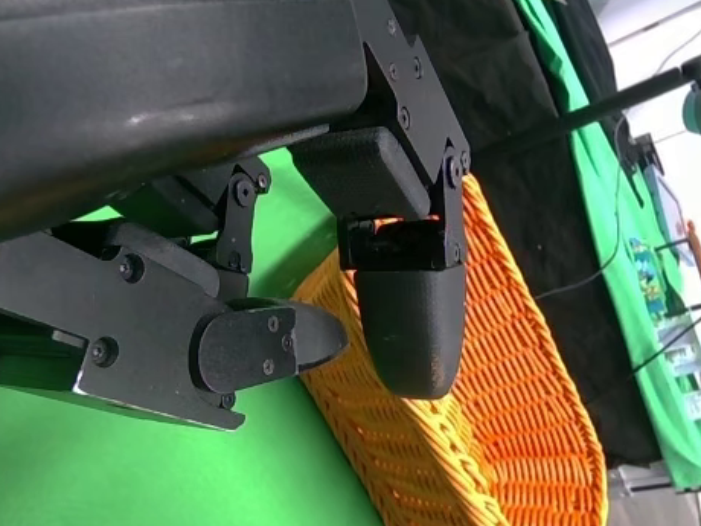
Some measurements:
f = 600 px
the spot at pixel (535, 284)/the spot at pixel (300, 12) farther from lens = the spot at pixel (535, 284)
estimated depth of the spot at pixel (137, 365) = 9.1 cm
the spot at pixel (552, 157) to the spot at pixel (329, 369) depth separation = 52.4 cm
